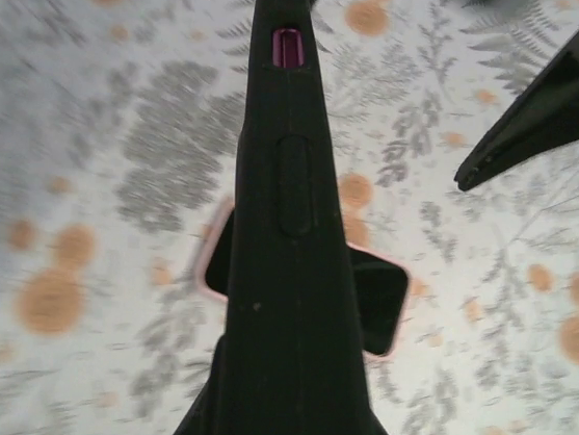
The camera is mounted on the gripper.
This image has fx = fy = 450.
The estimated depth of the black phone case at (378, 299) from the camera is 33 cm.
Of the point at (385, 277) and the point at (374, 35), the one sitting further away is the point at (374, 35).
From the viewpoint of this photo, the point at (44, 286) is 31 cm away.
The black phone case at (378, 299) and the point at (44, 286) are 24 cm apart.
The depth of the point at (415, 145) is 39 cm.
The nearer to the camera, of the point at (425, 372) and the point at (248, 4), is the point at (425, 372).
